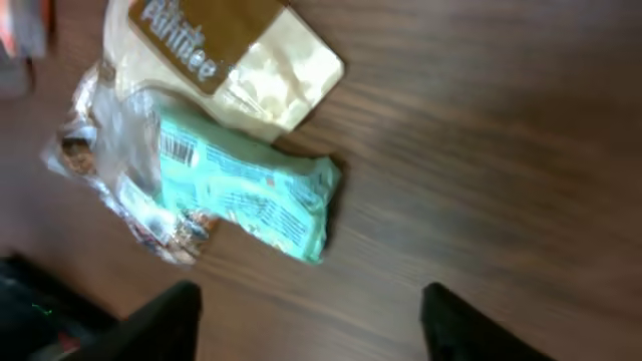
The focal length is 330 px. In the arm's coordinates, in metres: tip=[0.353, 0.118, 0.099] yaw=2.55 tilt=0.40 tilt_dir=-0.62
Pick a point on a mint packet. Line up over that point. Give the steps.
Mint packet: pixel (251, 191)
Going straight down, the gripper lands at: (392, 171)
Offset right in the image ≈ -0.076 m
Offset up in the image ≈ -0.015 m
Image right, in the arm's axes = (cos(yaw), sin(yaw)) = (cos(2.55), sin(2.55)) = (-0.830, 0.558)
Image up, in the arm's axes = (-sin(yaw), cos(yaw)) = (-0.558, -0.830)
Move = offset right * image right + offset up * image up = -0.076 * (-0.830, 0.558) + (-0.015) * (-0.558, -0.830) = (0.071, -0.030) m
Target = tip + move = (0.353, 0.118) + (0.071, -0.030) = (0.424, 0.088) m
Length of the move = sqrt(0.071^2 + (-0.030)^2) = 0.077 m
Lined up before moving (within 0.02 m)? 0.077 >= 0.02, so no
